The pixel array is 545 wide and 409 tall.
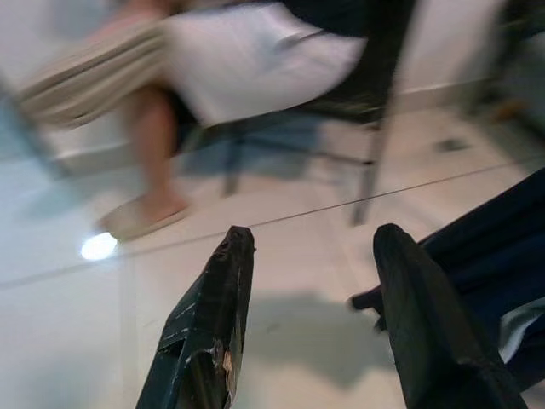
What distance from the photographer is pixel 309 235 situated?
3.107 ft

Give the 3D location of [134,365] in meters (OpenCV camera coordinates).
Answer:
(-0.298, 0.344, 0.737)

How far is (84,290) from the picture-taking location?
2.730 feet

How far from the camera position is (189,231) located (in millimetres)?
946

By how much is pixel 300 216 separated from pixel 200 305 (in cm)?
92.7

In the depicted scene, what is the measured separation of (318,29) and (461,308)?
64.2cm

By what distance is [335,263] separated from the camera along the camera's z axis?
2.934 feet

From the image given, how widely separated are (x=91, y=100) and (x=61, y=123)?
0.195ft

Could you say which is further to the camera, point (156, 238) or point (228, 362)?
point (156, 238)

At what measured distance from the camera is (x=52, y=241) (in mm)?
910

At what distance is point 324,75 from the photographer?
26.75 inches

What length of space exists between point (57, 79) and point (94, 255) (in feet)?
1.69

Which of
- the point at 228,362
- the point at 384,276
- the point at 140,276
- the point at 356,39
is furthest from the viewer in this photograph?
the point at 140,276

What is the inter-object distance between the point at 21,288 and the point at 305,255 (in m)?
0.69

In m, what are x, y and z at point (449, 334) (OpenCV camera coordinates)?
(0.031, 0.023, 0.062)

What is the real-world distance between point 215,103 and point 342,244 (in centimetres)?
49.0

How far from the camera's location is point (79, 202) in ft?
3.27

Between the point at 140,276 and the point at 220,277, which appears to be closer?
the point at 220,277

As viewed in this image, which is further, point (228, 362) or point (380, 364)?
point (380, 364)

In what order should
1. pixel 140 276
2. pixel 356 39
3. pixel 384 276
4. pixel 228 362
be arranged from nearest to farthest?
1. pixel 228 362
2. pixel 384 276
3. pixel 356 39
4. pixel 140 276

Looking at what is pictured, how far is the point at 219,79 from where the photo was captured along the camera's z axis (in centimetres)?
65.7

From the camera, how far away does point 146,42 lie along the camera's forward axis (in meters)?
0.55

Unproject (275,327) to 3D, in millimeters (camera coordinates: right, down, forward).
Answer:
(1, 286, 801)
